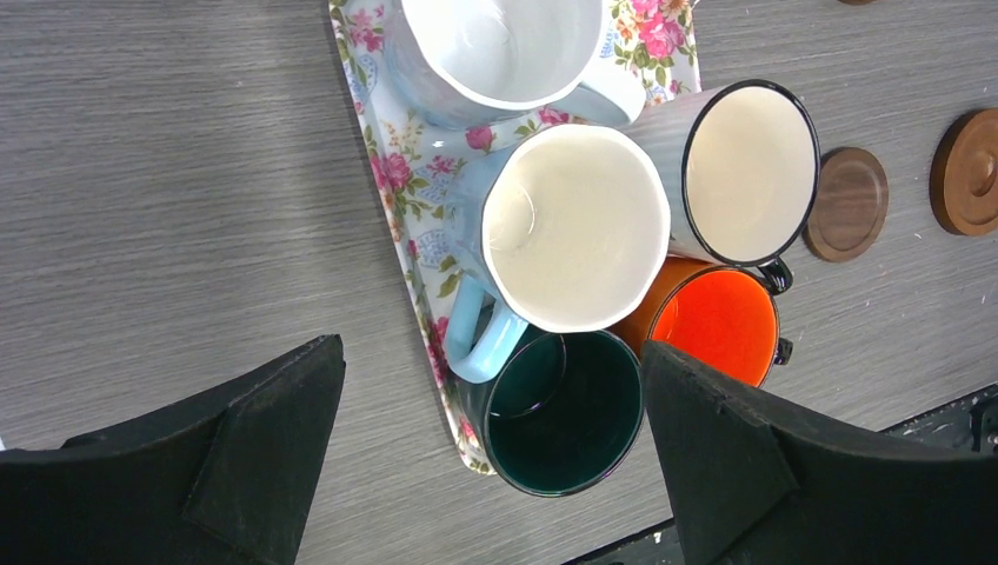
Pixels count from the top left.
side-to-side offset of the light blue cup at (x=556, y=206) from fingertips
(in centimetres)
right 3.3 centimetres

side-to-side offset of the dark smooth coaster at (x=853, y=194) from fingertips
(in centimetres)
right 28.4 centimetres

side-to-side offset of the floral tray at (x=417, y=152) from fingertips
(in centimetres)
left 4.3 centimetres

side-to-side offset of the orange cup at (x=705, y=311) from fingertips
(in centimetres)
right 12.7 centimetres

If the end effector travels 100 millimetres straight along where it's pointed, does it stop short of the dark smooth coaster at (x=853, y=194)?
yes

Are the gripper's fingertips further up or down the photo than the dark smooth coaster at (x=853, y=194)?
down

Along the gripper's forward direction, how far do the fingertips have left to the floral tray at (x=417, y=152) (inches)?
about 6.2 inches

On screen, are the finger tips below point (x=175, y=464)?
no

